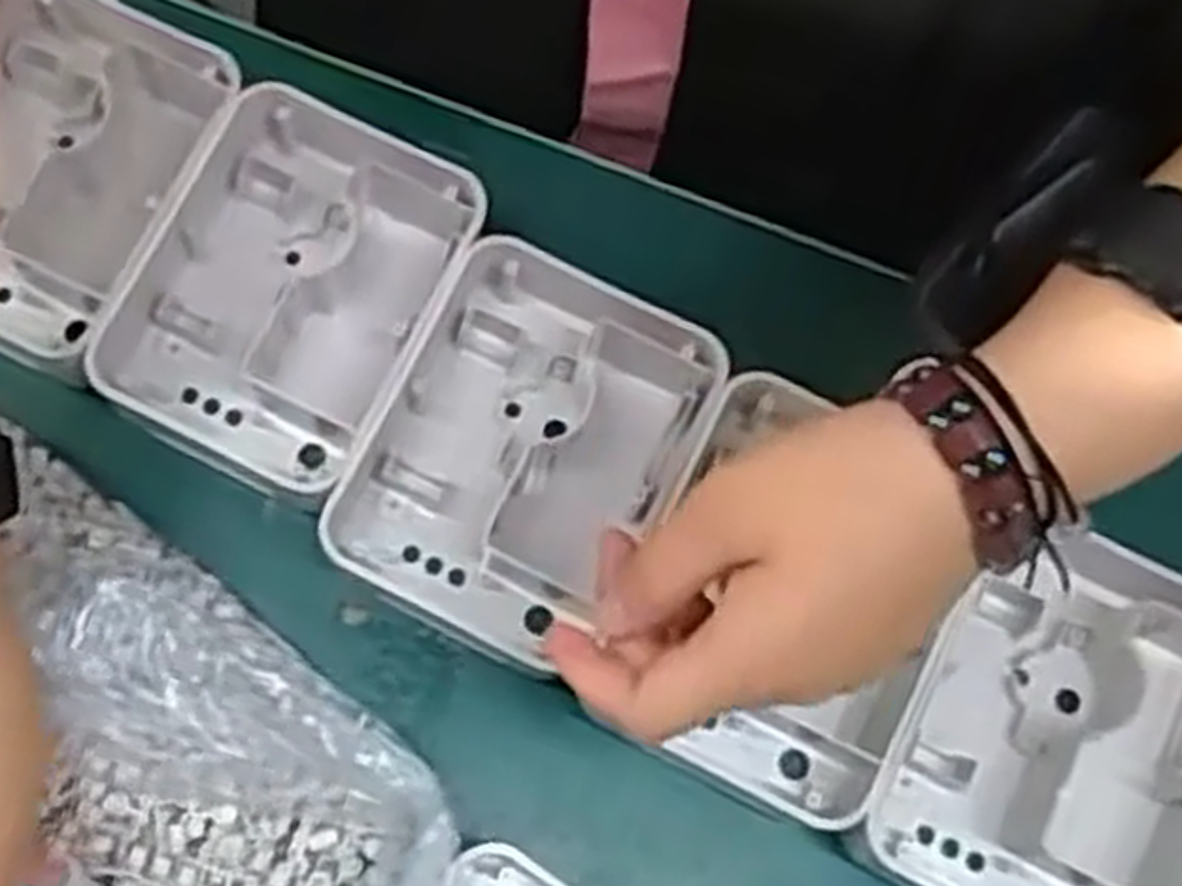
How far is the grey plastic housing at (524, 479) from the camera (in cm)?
49.0
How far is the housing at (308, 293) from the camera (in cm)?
50.4
